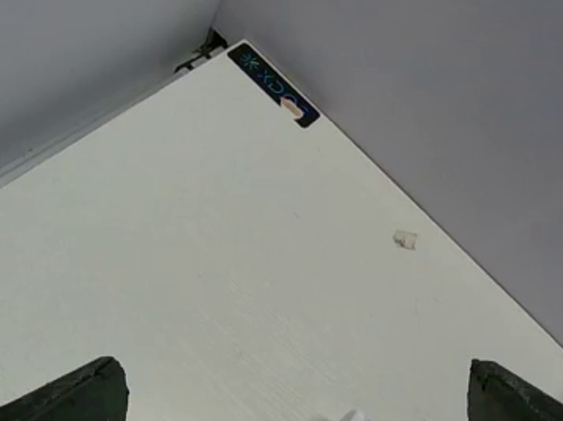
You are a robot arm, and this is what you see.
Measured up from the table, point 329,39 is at 7cm.
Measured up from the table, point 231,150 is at 0cm.
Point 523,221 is 8cm above the table.
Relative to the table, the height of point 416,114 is 8cm.
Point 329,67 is 5cm above the table.
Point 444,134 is 8cm above the table.
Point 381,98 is 6cm above the table.
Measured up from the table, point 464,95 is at 13cm.
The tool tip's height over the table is 32cm.
